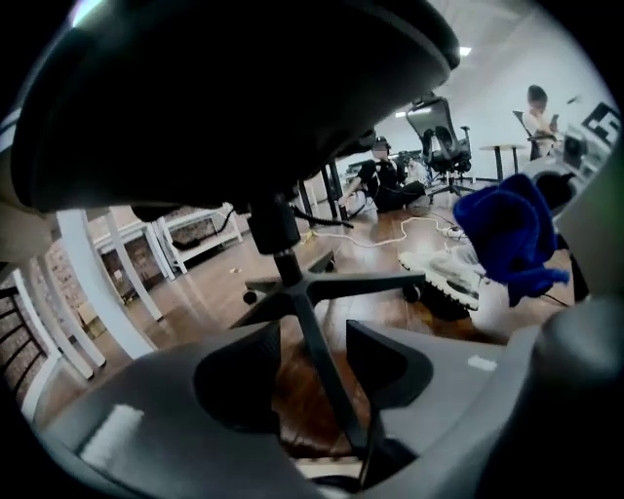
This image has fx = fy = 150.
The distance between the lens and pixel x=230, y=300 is 66 cm.
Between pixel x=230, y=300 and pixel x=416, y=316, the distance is 76 cm.
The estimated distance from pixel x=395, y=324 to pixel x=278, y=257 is 34 cm.
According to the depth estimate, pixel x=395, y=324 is 33 cm from the camera.
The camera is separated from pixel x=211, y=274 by 112 cm.
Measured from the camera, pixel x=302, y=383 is 25 cm away.
